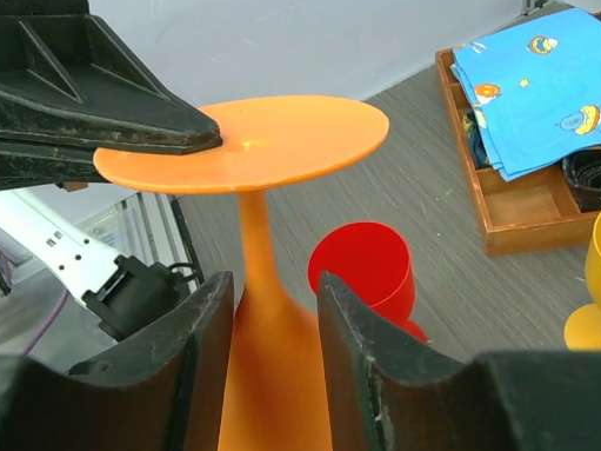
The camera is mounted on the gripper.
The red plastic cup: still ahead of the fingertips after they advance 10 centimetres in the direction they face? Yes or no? yes
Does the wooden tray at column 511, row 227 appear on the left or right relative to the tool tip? right
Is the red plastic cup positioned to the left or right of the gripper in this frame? right
